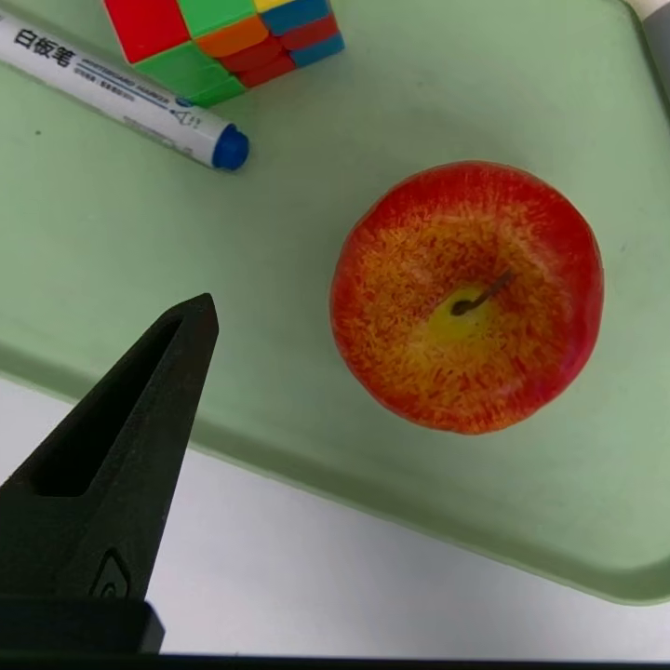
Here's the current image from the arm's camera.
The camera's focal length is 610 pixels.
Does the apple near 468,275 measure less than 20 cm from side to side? Yes
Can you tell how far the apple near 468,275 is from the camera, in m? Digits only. 0.154
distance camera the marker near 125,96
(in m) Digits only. 0.195
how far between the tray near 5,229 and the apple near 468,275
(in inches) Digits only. 6.9
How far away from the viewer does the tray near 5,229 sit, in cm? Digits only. 22.0
